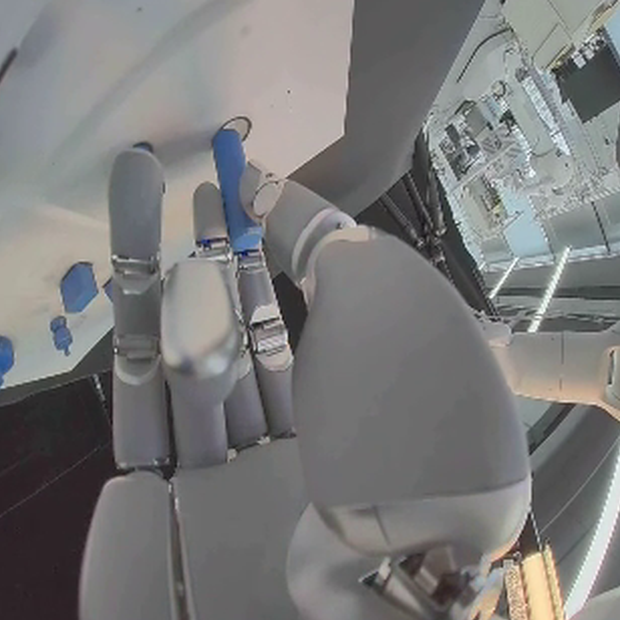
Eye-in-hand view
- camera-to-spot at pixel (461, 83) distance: 2112 mm
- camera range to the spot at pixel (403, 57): 172 mm
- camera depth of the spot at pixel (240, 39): 90 mm
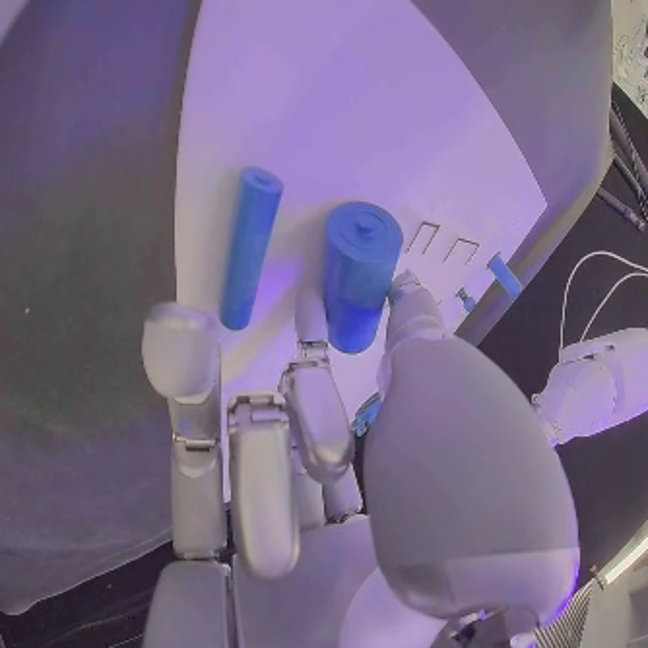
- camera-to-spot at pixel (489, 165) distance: 146 mm
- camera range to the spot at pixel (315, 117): 83 mm
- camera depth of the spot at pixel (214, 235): 92 mm
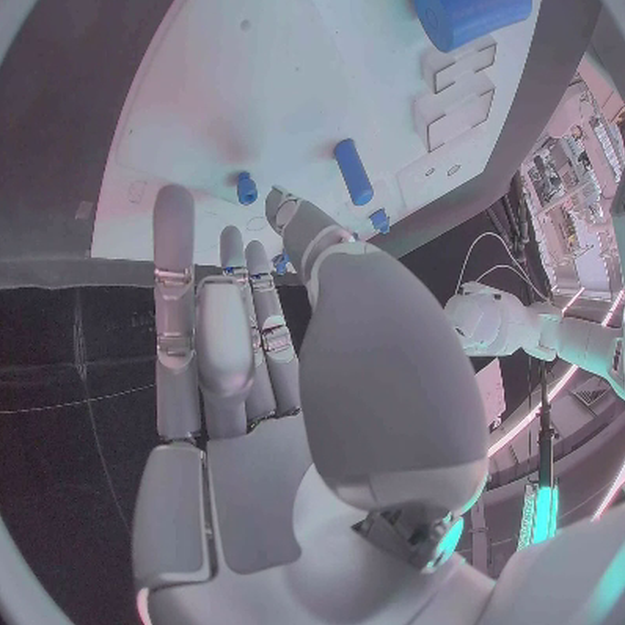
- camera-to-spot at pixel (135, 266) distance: 189 mm
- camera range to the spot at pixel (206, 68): 64 mm
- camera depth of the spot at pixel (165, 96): 65 mm
